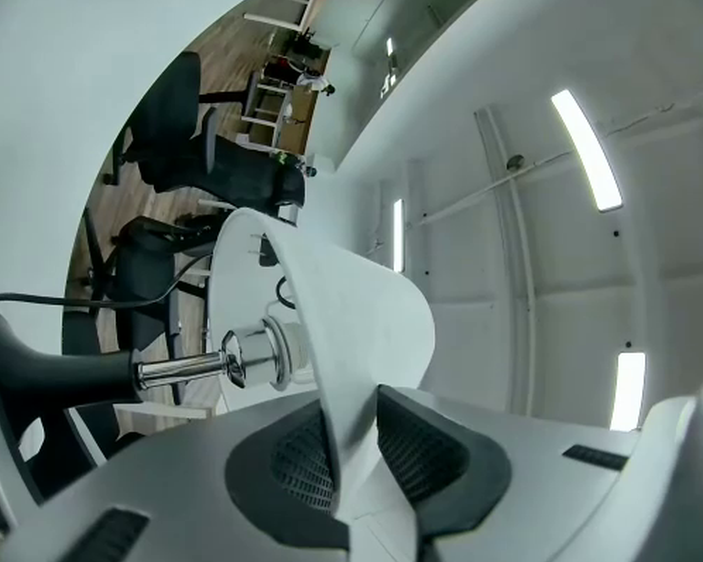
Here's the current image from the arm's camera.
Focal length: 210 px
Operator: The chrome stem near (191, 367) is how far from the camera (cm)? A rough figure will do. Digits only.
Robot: 12
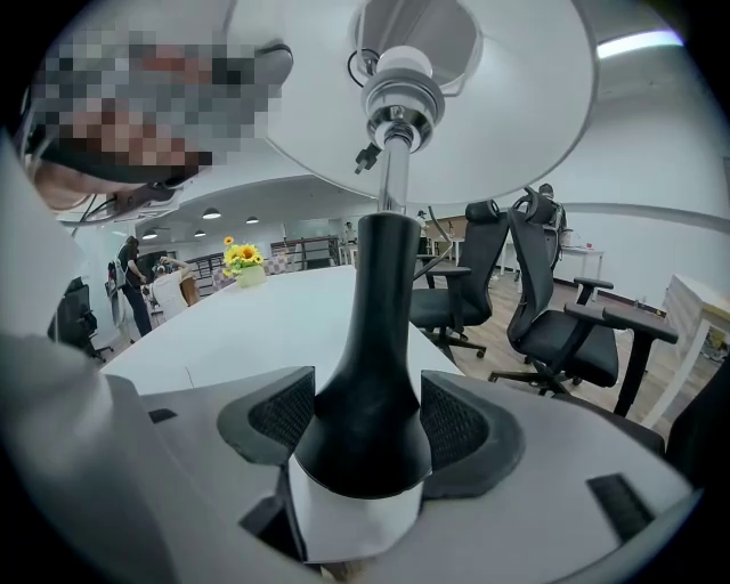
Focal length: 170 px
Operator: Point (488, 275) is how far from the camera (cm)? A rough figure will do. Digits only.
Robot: 84
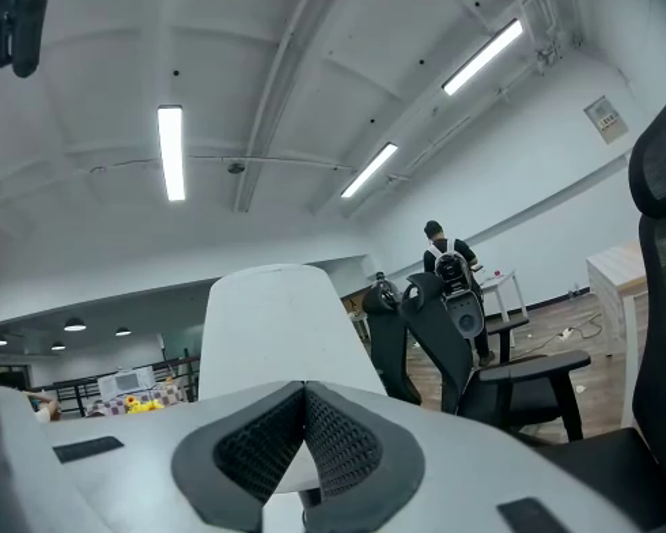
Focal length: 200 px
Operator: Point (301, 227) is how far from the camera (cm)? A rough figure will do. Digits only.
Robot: 422
